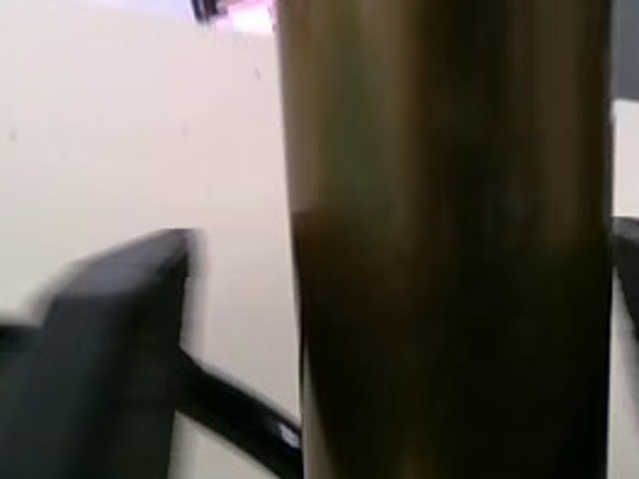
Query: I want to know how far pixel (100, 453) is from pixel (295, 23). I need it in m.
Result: 0.038 m
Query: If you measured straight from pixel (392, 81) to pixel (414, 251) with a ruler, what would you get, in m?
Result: 0.014 m
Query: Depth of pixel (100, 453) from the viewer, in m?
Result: 0.067 m
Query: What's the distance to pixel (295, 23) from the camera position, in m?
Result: 0.081 m
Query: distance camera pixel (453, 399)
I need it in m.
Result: 0.082 m
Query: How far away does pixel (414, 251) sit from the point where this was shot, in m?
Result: 0.080 m
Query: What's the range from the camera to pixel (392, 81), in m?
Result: 0.076 m
